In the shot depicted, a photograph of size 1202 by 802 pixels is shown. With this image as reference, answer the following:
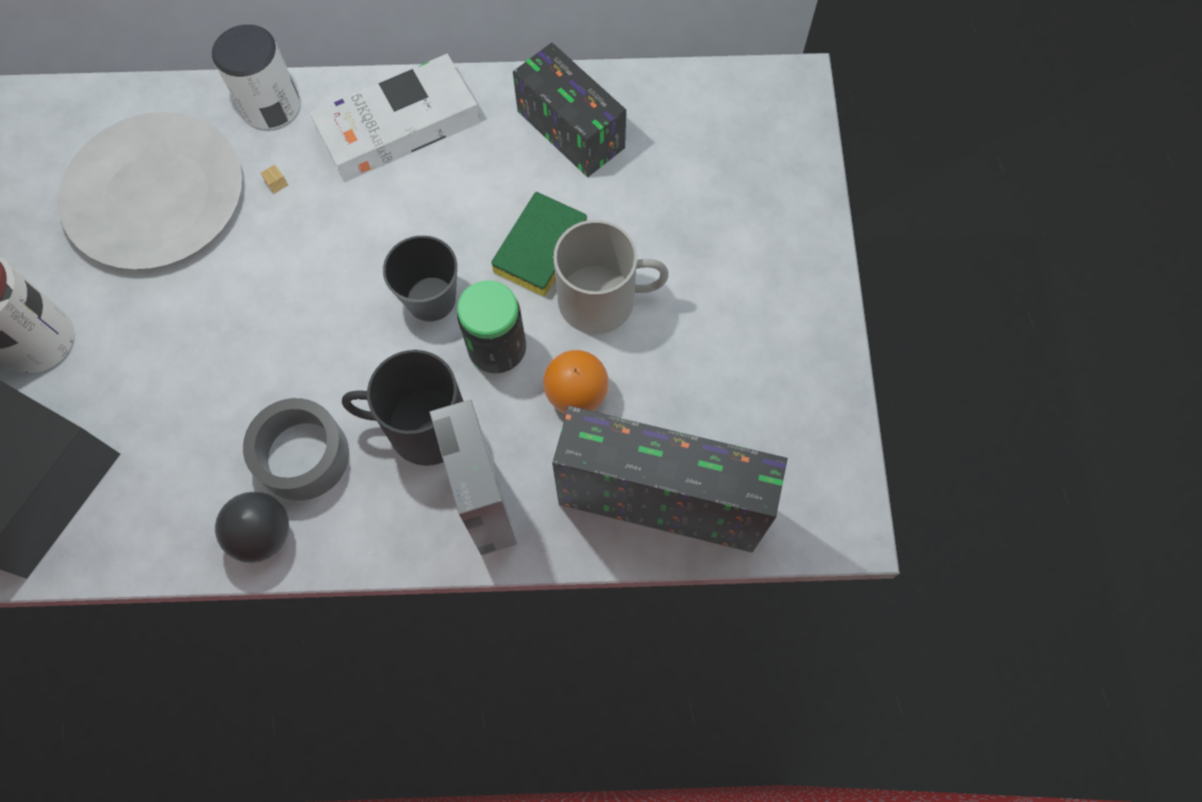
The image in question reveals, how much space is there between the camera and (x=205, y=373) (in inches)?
45.20

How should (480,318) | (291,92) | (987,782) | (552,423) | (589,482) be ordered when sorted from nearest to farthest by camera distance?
(589,482)
(480,318)
(552,423)
(291,92)
(987,782)

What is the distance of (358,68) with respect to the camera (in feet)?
4.243

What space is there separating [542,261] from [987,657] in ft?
4.148

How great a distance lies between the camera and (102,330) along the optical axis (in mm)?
1166

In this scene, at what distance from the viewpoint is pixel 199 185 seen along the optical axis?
1.229 meters

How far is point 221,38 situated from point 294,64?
0.324m

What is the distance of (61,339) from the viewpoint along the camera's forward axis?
113.3 centimetres

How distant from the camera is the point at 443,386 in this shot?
1118mm

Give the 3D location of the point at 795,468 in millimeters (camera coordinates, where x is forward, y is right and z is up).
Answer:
(1109, 213, -73)

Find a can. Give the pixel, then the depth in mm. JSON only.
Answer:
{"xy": [256, 76], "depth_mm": 1167}

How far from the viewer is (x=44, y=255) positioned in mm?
1200

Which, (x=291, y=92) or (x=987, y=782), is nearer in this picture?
(x=291, y=92)

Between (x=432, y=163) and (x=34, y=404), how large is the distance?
0.518m

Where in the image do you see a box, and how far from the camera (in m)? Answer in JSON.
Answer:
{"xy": [472, 477], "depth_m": 0.917}

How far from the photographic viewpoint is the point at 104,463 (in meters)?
1.095

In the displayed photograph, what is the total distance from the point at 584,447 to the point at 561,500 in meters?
0.136

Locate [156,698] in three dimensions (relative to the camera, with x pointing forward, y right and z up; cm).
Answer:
(188.5, -82.6, -55.2)

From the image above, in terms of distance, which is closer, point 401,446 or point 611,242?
point 401,446
